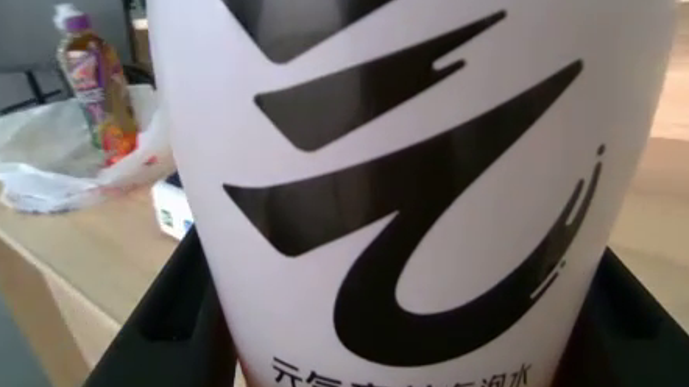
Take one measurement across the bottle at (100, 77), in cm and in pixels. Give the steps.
Real size ≈ 6.8 cm
Edge pixels: (73, 89), (121, 69)
Size in the image = √((121 - 73)² + (89 - 69)²) = 52 px
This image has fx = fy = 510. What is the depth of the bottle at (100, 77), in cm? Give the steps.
Depth = focal length · real size / size in the image = 510 · 6.8 / 52 = 66.7 cm
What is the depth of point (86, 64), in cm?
67.5
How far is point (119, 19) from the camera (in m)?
1.024
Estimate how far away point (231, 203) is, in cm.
6.6
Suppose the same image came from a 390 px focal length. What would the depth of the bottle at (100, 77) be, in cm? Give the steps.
Depth = focal length · real size / size in the image = 390 · 6.8 / 52 = 51.0 cm
